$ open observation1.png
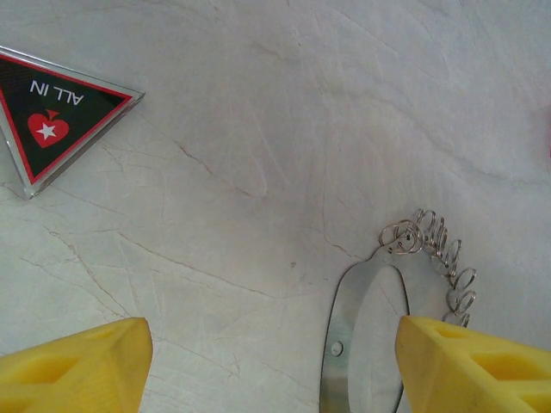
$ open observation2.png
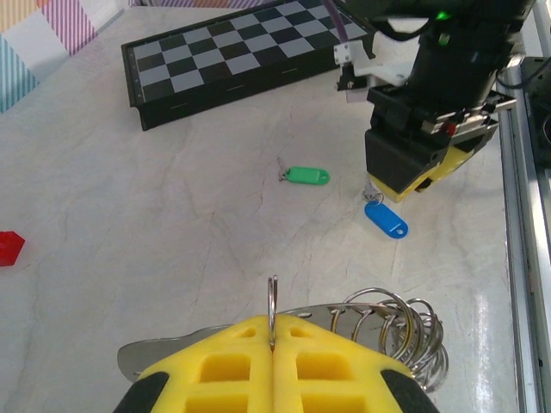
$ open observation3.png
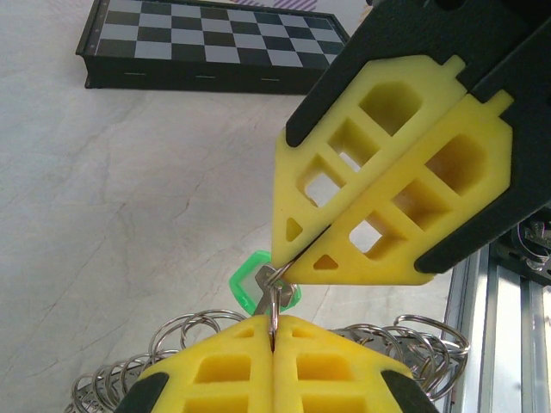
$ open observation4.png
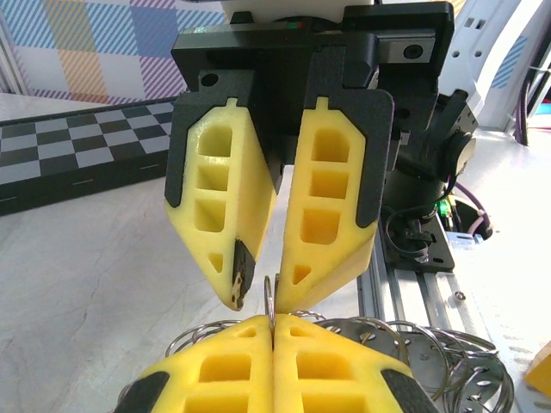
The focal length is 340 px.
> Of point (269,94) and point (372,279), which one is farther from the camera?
Point (372,279) lies farther out.
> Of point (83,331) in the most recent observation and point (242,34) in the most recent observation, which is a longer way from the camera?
Point (83,331) in the most recent observation, by depth.
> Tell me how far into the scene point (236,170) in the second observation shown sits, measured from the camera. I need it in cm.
Maybe 39.6 centimetres.
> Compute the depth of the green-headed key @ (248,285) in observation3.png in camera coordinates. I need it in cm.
The depth is 11.4 centimetres.
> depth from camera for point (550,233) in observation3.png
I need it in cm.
Depth: 33.4 centimetres.
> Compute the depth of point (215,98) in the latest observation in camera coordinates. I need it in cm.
Roughly 10.9 centimetres from the viewpoint.
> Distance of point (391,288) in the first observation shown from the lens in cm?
Somewhere near 23.0 centimetres.
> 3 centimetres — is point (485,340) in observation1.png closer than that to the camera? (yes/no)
no
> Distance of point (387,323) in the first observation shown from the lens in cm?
Somewhere near 22.6 centimetres.
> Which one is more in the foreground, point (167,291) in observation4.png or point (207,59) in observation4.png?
Going with point (207,59) in observation4.png.
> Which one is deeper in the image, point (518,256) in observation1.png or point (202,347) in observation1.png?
I'd go with point (518,256) in observation1.png.
